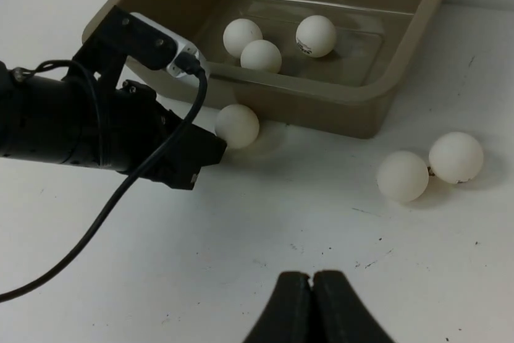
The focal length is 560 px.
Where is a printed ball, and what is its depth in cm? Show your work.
Location: (315, 35)
Endpoints: (295, 36), (337, 36)
Span in the image = 337 - 295 = 42 px
Physical span: about 4.0 cm
Distance from the camera = focal length * physical span / span in the image = 560 * 4.0 / 42 = 53.3 cm
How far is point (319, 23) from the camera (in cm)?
53.7
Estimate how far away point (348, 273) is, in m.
0.42
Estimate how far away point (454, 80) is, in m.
0.52
